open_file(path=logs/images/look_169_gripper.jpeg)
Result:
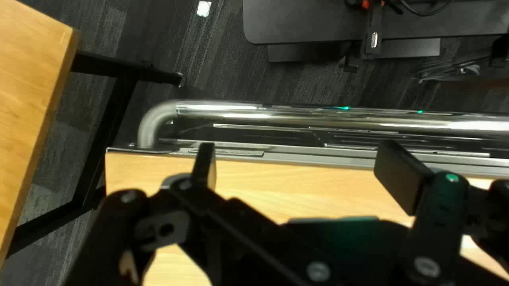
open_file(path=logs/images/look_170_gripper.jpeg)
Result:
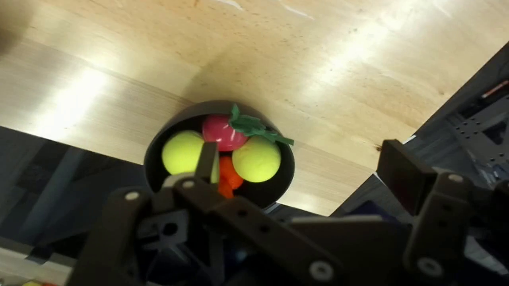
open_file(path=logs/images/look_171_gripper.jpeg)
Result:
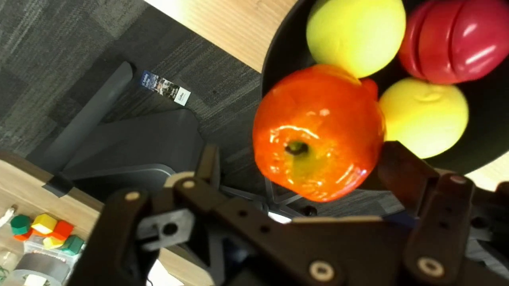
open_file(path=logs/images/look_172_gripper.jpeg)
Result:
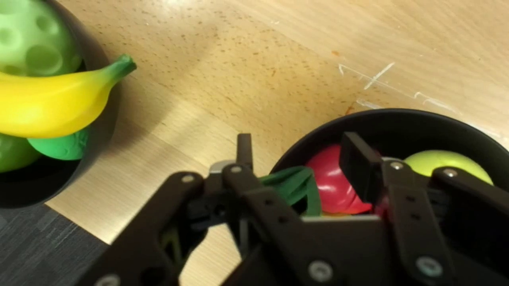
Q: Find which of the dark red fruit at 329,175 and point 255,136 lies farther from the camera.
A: Point 255,136
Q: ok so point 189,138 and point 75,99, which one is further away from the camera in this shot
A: Point 189,138
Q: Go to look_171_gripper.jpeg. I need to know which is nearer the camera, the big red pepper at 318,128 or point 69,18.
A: The big red pepper at 318,128
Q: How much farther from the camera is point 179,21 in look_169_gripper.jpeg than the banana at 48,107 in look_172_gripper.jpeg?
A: 1.06 m
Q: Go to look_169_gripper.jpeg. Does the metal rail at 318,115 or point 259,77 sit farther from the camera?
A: Point 259,77
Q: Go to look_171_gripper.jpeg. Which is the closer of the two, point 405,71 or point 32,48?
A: Point 405,71
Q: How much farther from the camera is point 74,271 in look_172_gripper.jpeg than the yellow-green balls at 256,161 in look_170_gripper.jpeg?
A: 0.89 m
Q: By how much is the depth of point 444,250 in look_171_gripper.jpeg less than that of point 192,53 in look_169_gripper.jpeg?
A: 1.17 m
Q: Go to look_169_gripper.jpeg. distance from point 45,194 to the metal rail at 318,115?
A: About 1.49 m
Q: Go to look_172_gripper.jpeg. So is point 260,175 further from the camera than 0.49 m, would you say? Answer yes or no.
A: No
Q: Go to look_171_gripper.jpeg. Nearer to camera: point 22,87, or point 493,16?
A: Point 493,16
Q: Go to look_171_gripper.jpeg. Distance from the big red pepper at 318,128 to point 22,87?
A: About 1.56 m
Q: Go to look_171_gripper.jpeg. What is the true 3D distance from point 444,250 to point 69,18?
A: About 1.33 m
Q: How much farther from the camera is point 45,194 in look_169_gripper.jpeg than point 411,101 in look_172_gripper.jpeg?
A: 1.16 m
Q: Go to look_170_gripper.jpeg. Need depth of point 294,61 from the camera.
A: About 0.33 m
